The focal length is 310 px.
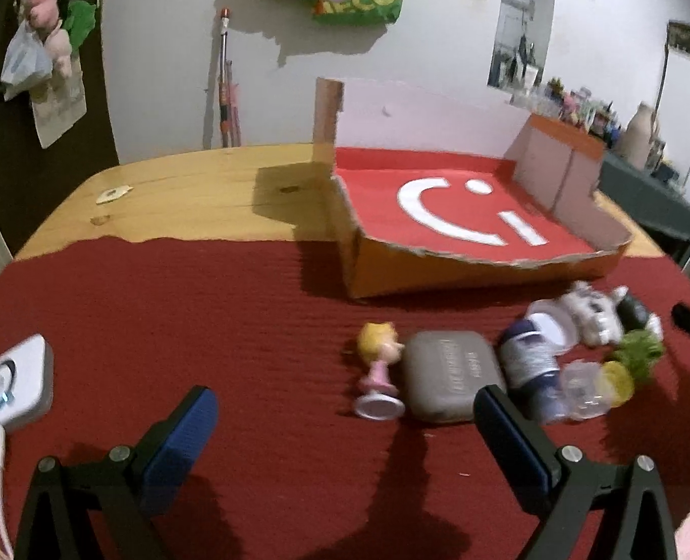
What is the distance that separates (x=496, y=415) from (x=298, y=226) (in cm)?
21.2

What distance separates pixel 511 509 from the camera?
0.097m

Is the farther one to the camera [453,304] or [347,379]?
[453,304]

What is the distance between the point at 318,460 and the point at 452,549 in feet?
0.237

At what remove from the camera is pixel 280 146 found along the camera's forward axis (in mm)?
422

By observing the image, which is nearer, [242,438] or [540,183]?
[242,438]

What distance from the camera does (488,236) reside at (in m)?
0.253

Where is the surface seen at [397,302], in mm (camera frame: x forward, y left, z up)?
(190, -33, -14)

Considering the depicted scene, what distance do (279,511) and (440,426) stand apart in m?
0.083

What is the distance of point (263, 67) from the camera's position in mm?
1021

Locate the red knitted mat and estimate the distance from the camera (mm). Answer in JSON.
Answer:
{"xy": [244, 312], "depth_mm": 178}

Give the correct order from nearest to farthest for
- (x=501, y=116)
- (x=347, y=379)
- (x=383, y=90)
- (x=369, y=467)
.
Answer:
(x=369, y=467), (x=347, y=379), (x=383, y=90), (x=501, y=116)

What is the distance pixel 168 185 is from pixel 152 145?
1229mm

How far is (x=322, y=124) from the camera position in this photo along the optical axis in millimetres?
247

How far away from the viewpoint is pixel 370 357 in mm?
146

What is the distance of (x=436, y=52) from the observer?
1.003m

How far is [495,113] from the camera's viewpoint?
1.025 ft

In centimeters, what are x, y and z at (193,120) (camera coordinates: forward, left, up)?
(113.4, 67.4, 72.5)
